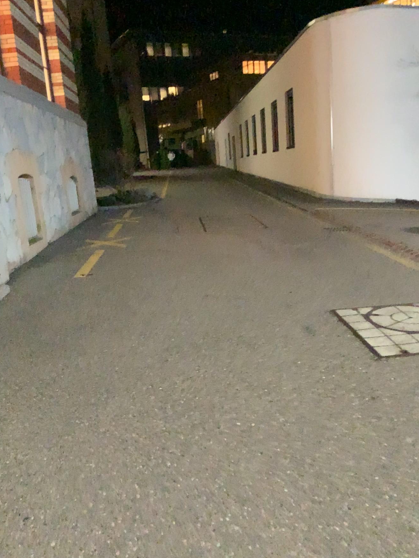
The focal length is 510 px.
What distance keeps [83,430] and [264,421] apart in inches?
38.7

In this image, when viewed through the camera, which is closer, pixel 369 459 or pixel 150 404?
pixel 369 459

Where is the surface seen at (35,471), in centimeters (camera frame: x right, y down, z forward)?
(-83, 91, 243)

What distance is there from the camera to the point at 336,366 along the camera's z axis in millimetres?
3363

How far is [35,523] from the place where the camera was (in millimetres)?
2093

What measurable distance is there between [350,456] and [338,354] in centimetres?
121

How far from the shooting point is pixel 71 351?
3857mm

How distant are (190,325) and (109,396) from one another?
4.02ft

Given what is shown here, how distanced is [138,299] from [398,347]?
247 centimetres

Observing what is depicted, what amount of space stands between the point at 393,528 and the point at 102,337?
2697 millimetres

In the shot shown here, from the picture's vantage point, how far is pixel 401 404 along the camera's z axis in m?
2.82

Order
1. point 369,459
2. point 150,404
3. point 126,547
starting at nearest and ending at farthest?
point 126,547
point 369,459
point 150,404

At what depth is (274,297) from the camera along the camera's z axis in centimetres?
468

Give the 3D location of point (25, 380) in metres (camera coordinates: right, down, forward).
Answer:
(-1.23, 0.68, 3.42)

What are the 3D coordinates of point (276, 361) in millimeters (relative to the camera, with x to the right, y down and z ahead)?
(462, 569, 3485)

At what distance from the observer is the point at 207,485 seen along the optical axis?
89.4 inches

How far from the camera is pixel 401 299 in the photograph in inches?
174

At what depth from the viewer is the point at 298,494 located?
217cm

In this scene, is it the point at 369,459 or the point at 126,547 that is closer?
the point at 126,547

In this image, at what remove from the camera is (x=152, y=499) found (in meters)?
2.19

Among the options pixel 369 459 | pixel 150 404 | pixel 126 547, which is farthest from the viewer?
pixel 150 404

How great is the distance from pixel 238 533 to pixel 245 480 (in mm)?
324
